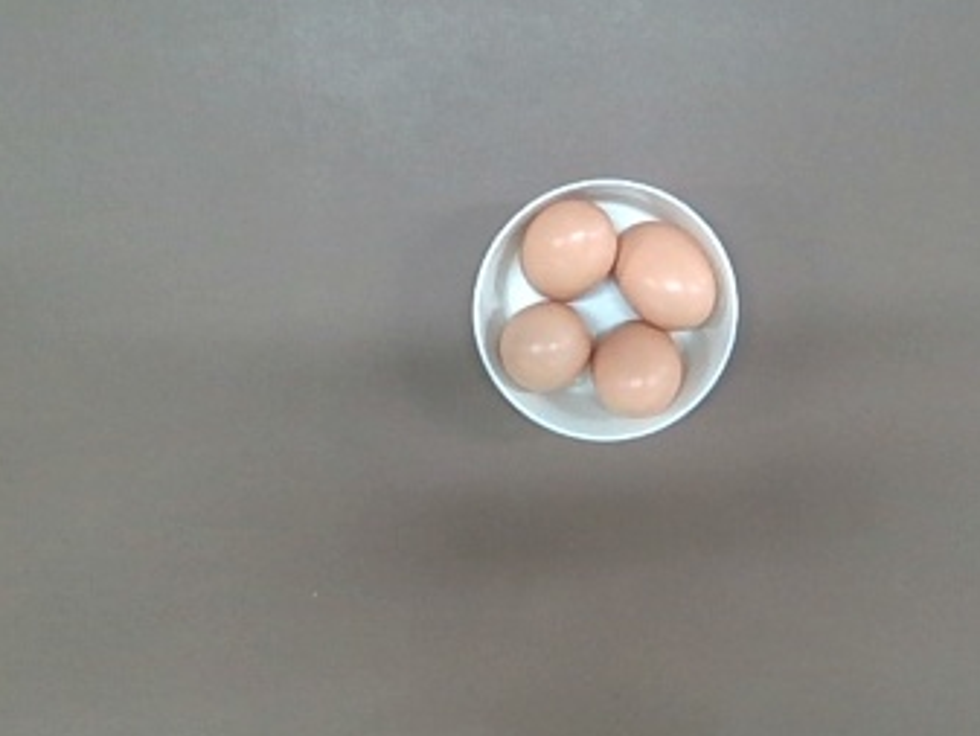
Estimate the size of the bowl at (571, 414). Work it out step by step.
True size ≈ 12.2 cm
Edge pixels: (472, 309), (737, 309)
Size in pixels = 737 − 472 = 265 px
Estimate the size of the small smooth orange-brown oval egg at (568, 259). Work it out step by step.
True size ≈ 4.4 cm
Edge pixels: (568, 199), (568, 298)
Size in pixels = 298 − 199 = 99 px
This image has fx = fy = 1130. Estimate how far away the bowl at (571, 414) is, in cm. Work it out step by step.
Depth = focal length × true size / size in pixels = 1130 × 12.2 / 265 = 52.0 cm
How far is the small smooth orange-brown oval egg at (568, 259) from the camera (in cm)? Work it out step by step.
Depth = focal length × true size / size in pixels = 1130 × 4.4 / 99 = 50.2 cm
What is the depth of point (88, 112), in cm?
53.2
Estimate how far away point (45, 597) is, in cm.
58.8
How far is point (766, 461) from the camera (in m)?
0.573
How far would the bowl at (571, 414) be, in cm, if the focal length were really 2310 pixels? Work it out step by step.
Depth = focal length × true size / size in pixels = 2310 × 12.2 / 265 = 106.3 cm
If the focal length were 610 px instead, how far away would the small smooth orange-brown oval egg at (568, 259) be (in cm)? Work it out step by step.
Depth = focal length × true size / size in pixels = 610 × 4.4 / 99 = 27.1 cm
